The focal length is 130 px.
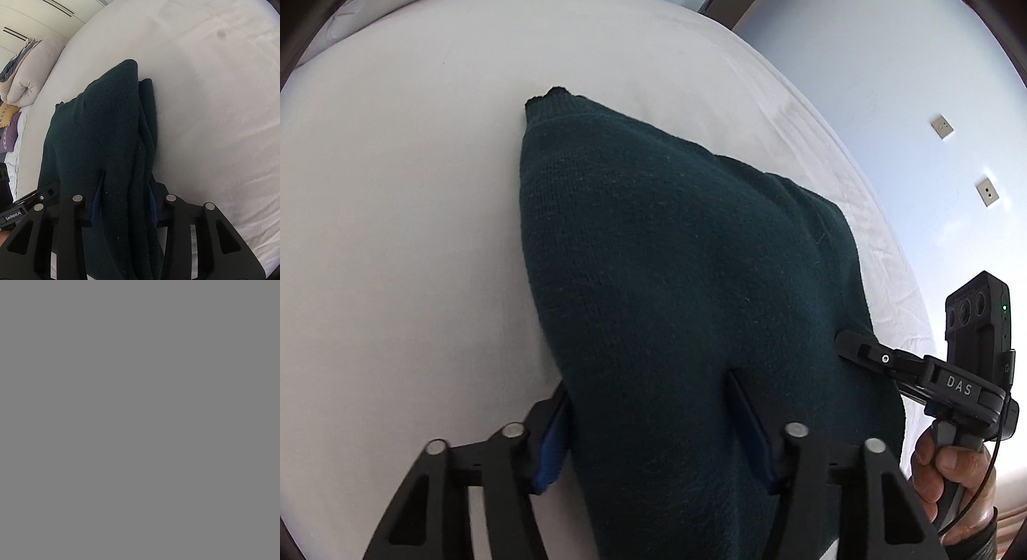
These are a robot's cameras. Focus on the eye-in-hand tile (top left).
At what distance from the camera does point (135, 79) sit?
12.5cm

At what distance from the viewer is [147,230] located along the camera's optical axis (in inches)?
3.53

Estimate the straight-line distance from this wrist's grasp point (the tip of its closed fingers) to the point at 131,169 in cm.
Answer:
2.9

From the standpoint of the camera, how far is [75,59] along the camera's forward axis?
412 mm

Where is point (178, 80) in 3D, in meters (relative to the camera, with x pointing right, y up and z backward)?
(0.044, 0.065, -0.131)

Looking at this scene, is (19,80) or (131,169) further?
(19,80)

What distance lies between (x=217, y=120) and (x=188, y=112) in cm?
2.9

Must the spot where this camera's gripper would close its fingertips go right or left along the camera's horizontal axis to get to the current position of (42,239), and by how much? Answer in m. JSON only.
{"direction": "left", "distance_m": 0.030}

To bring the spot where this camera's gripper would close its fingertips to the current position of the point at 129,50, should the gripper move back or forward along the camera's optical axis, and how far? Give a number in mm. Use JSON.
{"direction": "forward", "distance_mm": 74}

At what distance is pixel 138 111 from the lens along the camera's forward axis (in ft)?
0.40

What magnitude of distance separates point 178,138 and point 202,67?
8.4 cm

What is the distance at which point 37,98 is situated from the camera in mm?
787

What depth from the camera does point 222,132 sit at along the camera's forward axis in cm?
9.6

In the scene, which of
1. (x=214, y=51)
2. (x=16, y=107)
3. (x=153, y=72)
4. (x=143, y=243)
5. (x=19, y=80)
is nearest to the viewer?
(x=143, y=243)

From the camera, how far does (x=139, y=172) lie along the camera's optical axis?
0.10 metres

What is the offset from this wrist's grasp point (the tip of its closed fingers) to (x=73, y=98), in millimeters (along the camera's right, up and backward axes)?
(-140, 138, -149)

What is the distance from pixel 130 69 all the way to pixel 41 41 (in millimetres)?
1320

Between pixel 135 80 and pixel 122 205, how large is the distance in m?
0.12

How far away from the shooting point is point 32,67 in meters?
0.64

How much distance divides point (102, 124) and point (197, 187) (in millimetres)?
102

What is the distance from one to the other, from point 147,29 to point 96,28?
1.458ft

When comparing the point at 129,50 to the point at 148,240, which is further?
the point at 129,50

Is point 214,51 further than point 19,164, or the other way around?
point 19,164

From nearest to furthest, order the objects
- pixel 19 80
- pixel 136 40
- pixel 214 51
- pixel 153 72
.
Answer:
pixel 214 51, pixel 153 72, pixel 136 40, pixel 19 80

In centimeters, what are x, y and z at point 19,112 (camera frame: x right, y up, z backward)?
(-119.4, 28.4, -90.3)

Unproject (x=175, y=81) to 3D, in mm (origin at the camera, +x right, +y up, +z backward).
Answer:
(41, 64, -133)

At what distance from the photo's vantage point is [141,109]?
12.5 cm
